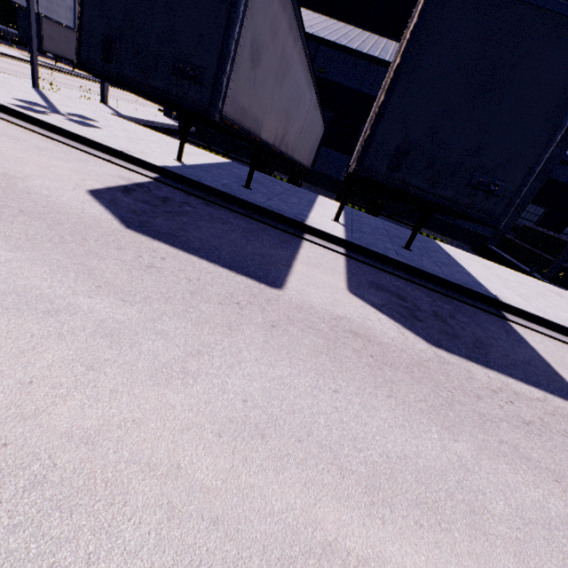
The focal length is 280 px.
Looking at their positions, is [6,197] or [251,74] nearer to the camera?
[6,197]

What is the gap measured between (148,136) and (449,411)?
484 inches

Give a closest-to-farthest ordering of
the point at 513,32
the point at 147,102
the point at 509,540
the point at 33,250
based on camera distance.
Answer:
the point at 509,540
the point at 33,250
the point at 513,32
the point at 147,102

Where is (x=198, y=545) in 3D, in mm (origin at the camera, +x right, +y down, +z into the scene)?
(-460, 1404, 1525)

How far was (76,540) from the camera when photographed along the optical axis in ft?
4.59

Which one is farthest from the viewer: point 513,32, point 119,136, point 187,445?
point 119,136

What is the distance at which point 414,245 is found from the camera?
9148mm

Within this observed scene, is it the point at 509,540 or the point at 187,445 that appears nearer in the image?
the point at 187,445

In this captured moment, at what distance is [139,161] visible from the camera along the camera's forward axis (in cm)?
727

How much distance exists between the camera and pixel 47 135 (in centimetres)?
710

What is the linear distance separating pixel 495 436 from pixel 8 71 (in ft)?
82.3

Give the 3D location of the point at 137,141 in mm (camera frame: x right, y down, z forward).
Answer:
(-4679, -4538, 9047)

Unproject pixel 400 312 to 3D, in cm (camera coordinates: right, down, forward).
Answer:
(204, 50, 496)

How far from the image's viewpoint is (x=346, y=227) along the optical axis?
8164 mm

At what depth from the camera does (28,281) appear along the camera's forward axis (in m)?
2.76

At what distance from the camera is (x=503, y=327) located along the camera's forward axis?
601cm

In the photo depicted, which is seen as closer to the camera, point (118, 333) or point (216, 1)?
point (118, 333)

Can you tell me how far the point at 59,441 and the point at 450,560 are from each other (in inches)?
102

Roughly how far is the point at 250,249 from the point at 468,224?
18.8 meters

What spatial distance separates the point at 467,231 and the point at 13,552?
2259 centimetres

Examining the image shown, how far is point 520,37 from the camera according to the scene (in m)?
3.82

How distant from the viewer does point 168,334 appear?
2.76 m

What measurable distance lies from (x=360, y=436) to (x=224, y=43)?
18.0 feet
